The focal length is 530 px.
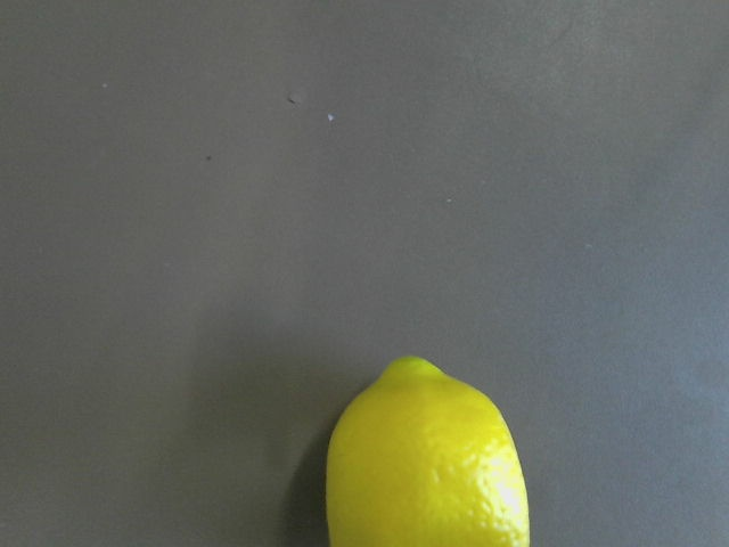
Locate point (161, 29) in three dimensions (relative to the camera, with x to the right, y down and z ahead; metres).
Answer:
(-0.086, -0.103, 0.222)

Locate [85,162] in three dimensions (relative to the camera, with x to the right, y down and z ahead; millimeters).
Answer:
(-115, -45, 217)

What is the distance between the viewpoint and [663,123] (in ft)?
0.718

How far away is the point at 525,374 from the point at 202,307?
13.3 cm

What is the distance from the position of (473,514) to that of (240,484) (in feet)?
0.322

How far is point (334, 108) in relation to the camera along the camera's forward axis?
219 mm

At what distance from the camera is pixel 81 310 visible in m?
0.212

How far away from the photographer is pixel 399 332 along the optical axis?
0.696ft

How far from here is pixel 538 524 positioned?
207 millimetres

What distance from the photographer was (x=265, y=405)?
0.688 feet

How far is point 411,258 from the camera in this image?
214 millimetres

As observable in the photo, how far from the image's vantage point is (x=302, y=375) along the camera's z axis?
8.29 inches

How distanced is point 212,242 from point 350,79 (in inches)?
3.50

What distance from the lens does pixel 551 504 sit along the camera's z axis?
8.16 inches

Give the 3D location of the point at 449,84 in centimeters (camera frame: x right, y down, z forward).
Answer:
(3.5, -7.8, 22.0)

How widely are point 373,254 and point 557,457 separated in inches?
4.30

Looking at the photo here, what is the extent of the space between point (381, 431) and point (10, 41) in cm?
22.0

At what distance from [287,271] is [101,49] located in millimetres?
123
